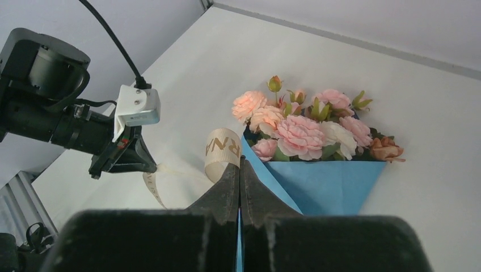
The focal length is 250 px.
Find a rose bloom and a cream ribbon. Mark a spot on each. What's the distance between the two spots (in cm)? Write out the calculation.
Rose bloom: pixel (251, 101), depth ≈ 44.0 cm
Cream ribbon: pixel (223, 147), depth ≈ 13.7 cm
Difference across the image ≈ 7.3 cm
Depth difference = 44.0 - 13.7 = 30.3 cm
Straight-line distance = sqrt(difference across the image^2 + depth difference^2) = sqrt(7.3^2 + 30.3^2) = 31.2 cm
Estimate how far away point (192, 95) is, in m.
0.598
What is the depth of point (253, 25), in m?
0.664
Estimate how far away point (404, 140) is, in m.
0.408
